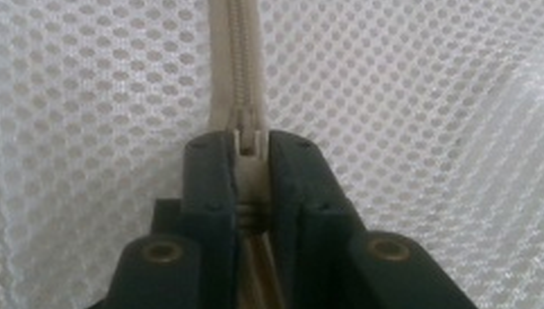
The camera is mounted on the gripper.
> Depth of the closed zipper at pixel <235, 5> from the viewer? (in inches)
approximately 4.4 in
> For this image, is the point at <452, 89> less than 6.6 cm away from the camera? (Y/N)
N
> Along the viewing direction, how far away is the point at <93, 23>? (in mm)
approximately 95 mm
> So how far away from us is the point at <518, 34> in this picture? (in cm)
approximately 16.0 cm
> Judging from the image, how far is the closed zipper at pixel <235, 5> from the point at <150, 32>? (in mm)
approximately 22 mm
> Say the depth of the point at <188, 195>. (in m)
approximately 0.078 m
